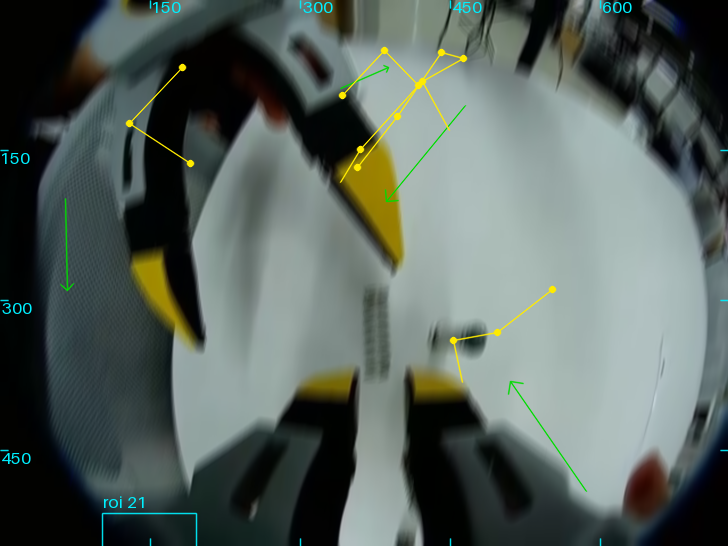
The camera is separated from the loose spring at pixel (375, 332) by 14.1 cm.
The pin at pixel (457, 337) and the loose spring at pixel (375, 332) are 5.8 cm apart.
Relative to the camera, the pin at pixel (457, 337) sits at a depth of 9.5 cm.
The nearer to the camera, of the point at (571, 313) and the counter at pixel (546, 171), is the point at (571, 313).
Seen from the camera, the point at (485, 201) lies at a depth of 16.9 cm.
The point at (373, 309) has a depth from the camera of 14.6 cm.
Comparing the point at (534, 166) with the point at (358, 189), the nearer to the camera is the point at (358, 189).
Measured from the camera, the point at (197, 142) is 16.7 cm away.
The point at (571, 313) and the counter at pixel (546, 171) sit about 14.0 cm from each other.
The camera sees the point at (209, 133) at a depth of 17.9 cm.
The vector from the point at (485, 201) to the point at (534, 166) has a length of 8.6 cm.
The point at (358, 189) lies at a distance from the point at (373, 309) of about 8.3 cm.
